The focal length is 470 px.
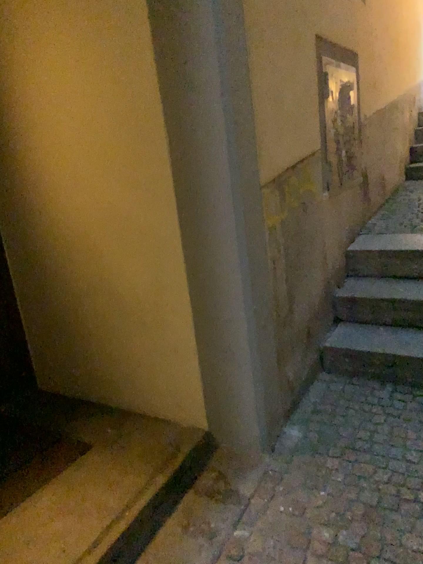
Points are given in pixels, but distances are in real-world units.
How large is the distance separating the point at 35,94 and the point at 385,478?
2.06m

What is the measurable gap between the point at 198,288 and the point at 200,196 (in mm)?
361

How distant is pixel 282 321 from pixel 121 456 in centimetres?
87

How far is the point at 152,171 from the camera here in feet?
5.76

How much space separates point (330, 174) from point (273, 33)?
0.93m

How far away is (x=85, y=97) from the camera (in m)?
1.82

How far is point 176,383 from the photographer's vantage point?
2012mm

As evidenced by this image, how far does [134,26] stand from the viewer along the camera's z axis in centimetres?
162

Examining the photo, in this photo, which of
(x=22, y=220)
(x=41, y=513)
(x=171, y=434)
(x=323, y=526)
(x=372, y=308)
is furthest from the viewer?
(x=372, y=308)

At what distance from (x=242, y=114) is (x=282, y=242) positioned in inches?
22.8

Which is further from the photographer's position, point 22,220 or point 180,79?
point 22,220

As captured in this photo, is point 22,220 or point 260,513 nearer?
point 260,513

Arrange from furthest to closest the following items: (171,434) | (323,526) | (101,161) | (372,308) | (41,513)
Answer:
1. (372,308)
2. (171,434)
3. (101,161)
4. (41,513)
5. (323,526)

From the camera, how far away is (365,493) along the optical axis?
1.65 m

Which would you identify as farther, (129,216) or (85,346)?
(85,346)

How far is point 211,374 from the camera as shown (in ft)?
6.22

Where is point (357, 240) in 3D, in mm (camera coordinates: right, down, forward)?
(951, -232, 3025)

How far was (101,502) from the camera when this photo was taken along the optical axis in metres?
1.66

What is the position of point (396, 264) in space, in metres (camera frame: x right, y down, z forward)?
(1.10, -0.07, 2.75)

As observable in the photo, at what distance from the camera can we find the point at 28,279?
2.35 m

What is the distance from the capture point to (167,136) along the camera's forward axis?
5.54ft

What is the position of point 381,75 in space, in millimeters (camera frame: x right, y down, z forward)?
(1320, -1554, 3602)

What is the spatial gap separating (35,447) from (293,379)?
119 cm
